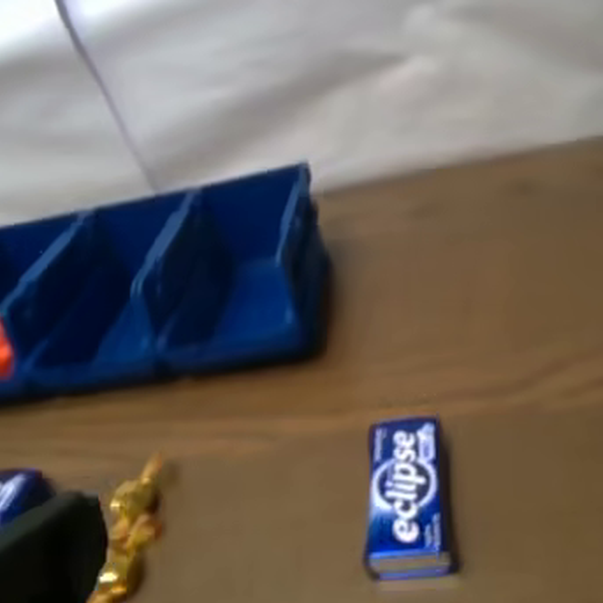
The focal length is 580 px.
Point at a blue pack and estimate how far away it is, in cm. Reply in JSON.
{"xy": [408, 552], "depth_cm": 24.6}
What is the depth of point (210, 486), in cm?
32.4
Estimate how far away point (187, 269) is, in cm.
41.5
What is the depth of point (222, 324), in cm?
43.7
